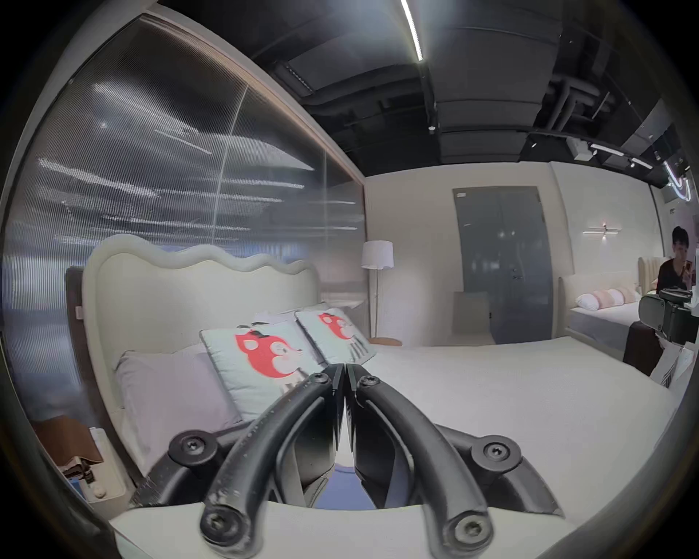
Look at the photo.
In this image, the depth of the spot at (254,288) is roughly 106 cm.
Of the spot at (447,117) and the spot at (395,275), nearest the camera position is the spot at (447,117).
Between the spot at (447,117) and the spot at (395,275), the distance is 223 cm.
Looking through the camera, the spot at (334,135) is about 324 cm away.
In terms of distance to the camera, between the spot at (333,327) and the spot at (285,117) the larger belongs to the spot at (285,117).
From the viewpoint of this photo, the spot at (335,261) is 215 cm away.
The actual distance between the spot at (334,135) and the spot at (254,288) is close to 349 cm.
